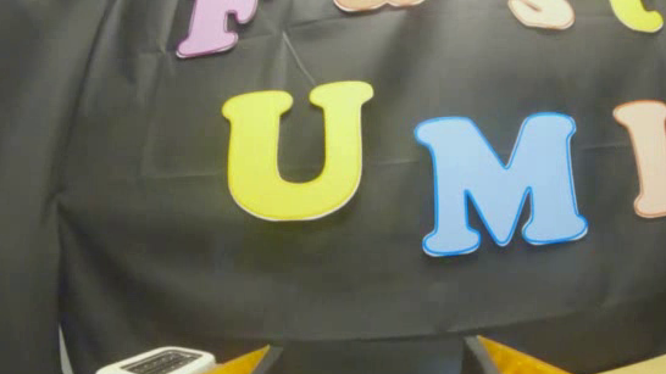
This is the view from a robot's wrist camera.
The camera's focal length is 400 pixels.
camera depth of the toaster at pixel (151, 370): 54 centimetres.
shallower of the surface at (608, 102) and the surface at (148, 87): The surface at (608, 102).
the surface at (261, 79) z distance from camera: 93 centimetres.
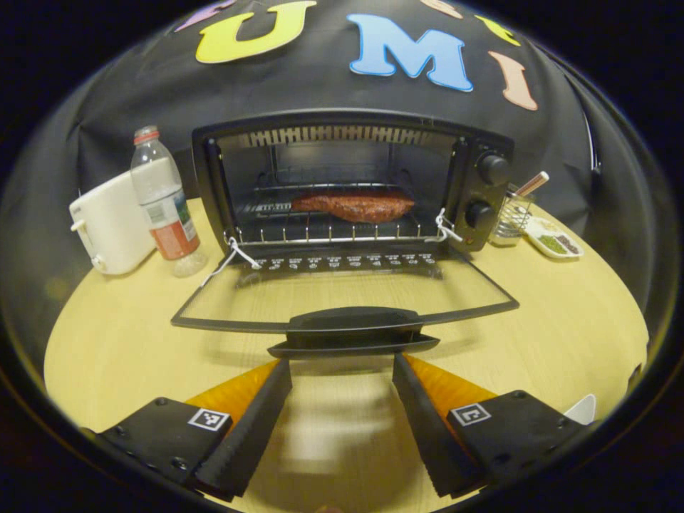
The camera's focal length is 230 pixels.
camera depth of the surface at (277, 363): 13 centimetres.
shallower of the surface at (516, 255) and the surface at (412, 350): The surface at (412, 350).
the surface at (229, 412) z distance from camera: 7 centimetres.
